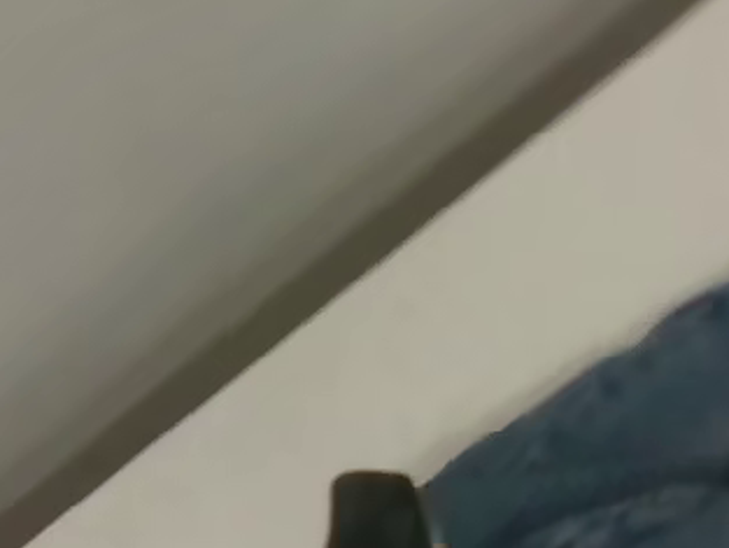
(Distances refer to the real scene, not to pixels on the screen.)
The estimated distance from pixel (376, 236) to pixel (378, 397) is 136 millimeters.
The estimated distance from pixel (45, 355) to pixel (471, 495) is 206 millimeters.
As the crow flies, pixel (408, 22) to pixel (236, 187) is 110 millimeters.
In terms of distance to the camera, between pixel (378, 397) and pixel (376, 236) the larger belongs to pixel (376, 236).
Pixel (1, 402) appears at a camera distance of 656 millimeters.
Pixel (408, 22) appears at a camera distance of 658 millimeters.
